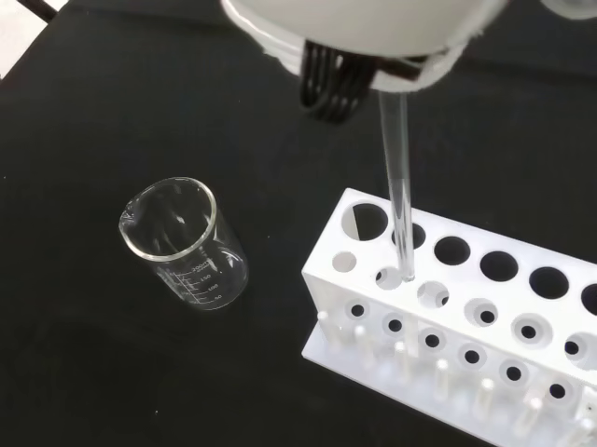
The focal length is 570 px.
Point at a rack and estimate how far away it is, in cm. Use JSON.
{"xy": [466, 317], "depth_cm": 33.7}
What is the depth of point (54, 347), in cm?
47.6
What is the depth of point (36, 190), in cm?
57.2
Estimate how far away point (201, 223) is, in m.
0.46
